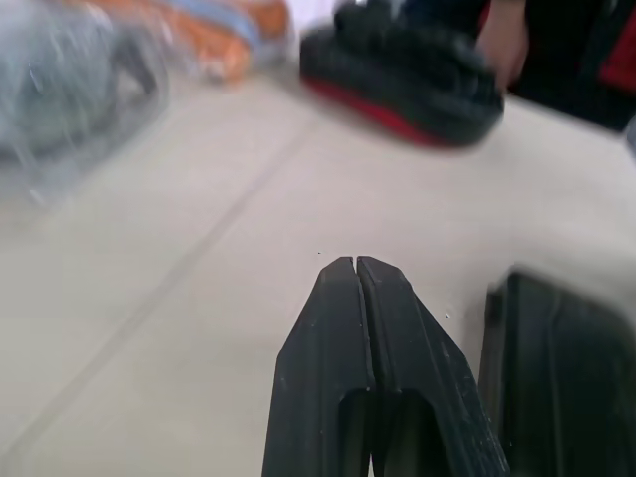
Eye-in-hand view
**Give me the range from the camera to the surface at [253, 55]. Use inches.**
About 17.1 inches

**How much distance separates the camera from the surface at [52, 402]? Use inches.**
About 6.3 inches

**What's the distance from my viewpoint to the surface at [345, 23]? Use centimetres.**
About 40.4 centimetres

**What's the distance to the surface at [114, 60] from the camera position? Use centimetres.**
About 29.5 centimetres

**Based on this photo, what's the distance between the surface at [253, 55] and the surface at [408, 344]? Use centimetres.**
About 44.1 centimetres

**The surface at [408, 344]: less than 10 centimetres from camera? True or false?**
True

